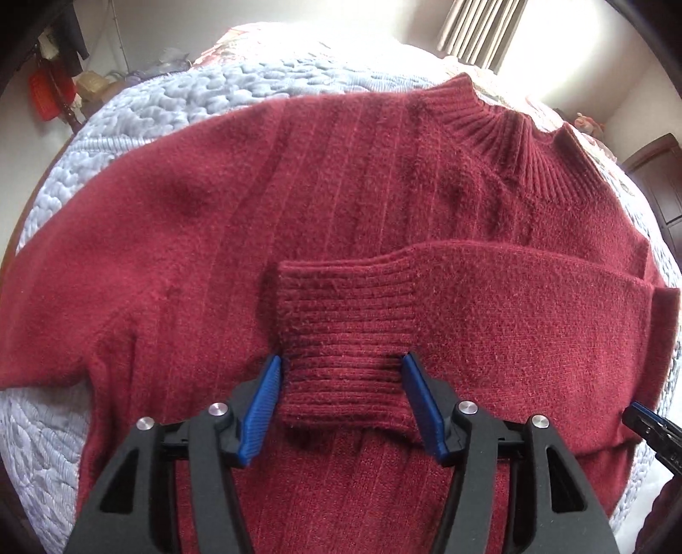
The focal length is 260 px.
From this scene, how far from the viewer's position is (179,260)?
113 millimetres

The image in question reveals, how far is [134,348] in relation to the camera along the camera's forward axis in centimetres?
9.5

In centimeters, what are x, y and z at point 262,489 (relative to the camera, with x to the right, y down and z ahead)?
(-3.5, 9.0, 8.9)

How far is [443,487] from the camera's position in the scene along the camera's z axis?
8.9cm

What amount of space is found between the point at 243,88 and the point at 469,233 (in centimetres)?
21.8

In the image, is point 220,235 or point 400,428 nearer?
point 400,428

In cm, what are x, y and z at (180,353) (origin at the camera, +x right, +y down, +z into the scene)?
(-7.3, 2.9, 10.0)

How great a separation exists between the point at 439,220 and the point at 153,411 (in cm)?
17.0

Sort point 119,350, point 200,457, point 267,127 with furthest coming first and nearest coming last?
1. point 267,127
2. point 119,350
3. point 200,457

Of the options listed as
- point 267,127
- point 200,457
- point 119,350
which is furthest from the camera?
point 267,127

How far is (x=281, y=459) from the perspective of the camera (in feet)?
0.31

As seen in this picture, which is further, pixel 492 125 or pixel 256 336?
pixel 492 125

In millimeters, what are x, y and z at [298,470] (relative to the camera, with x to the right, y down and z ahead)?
(-18, 79, 94)

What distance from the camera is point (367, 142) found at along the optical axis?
0.433ft

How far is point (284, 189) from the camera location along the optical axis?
0.12m

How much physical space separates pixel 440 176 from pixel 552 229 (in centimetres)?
8.4

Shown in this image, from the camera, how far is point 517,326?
108 mm

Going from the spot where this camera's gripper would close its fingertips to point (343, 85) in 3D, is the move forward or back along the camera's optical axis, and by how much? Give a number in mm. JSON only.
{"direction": "forward", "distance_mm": 28}

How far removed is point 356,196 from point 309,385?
0.294ft

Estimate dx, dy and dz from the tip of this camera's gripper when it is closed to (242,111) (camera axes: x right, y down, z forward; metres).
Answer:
(-0.065, -0.154, 0.005)

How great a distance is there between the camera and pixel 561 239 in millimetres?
123

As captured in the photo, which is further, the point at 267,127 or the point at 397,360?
the point at 267,127

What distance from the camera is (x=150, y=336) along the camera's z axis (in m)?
0.10

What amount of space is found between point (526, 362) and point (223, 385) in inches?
5.72

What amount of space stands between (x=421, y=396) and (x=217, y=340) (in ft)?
0.28

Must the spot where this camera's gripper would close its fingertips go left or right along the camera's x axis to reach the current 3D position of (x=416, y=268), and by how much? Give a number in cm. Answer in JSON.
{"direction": "right", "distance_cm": 3.4}

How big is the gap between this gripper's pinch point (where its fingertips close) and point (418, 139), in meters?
0.13
